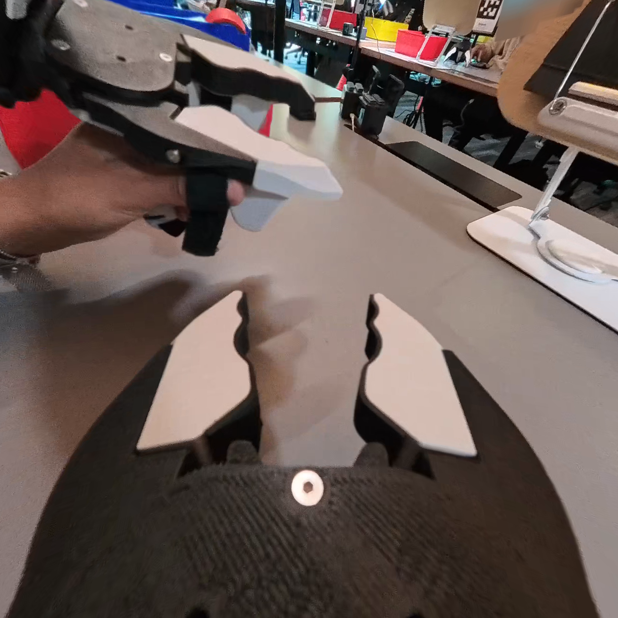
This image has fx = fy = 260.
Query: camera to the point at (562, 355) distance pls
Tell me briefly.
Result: It's roughly 233 mm from the lens.
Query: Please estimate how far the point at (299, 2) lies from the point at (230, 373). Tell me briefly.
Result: 5460 mm or so.
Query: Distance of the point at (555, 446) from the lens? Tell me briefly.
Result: Its depth is about 180 mm.
